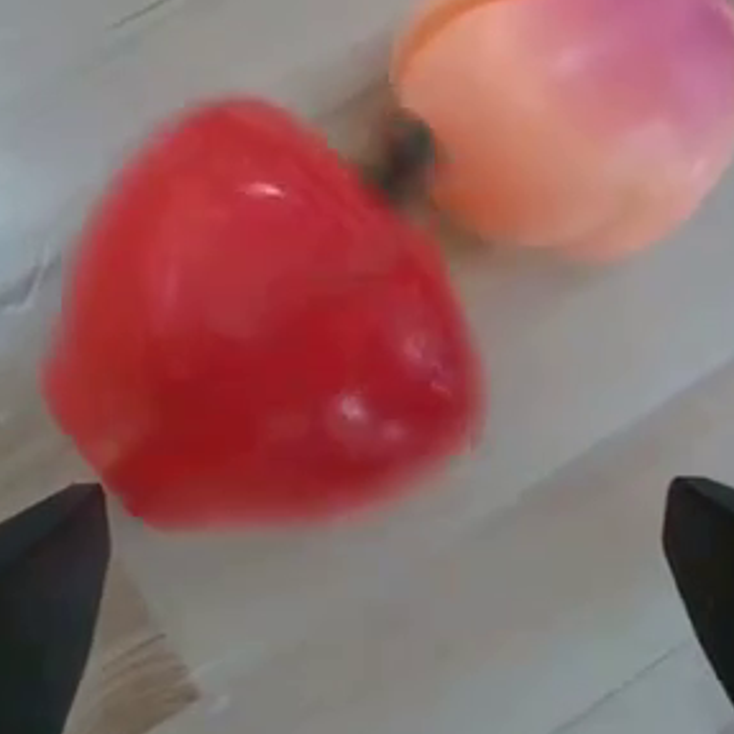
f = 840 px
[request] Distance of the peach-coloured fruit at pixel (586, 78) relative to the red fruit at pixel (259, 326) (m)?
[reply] Around 0.057 m, point to point.
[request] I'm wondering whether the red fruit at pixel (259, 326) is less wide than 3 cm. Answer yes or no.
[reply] no
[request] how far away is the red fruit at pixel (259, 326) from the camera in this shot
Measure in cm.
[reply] Estimated at 10.7 cm.
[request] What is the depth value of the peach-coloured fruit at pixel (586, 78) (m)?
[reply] Around 0.114 m.
